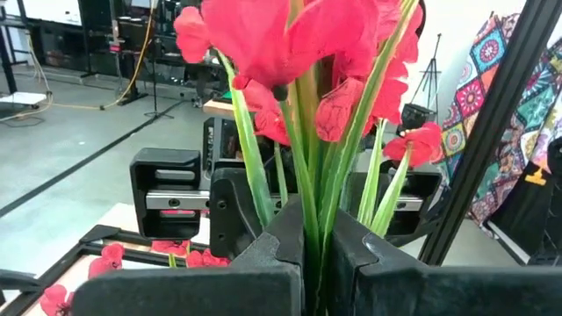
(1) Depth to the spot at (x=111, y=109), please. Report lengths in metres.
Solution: 3.7
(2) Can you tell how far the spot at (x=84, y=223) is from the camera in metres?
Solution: 1.9
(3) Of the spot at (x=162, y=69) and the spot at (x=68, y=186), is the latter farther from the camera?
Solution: nope
